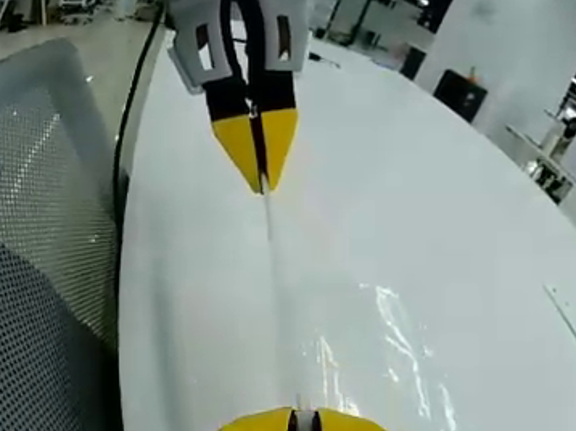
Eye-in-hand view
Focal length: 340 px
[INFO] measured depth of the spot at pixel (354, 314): 27.9 cm
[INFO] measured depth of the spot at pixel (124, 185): 32.5 cm
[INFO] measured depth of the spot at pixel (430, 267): 37.0 cm
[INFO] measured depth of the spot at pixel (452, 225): 47.3 cm
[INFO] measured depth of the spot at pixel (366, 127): 67.9 cm
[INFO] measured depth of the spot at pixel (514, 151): 251.8 cm
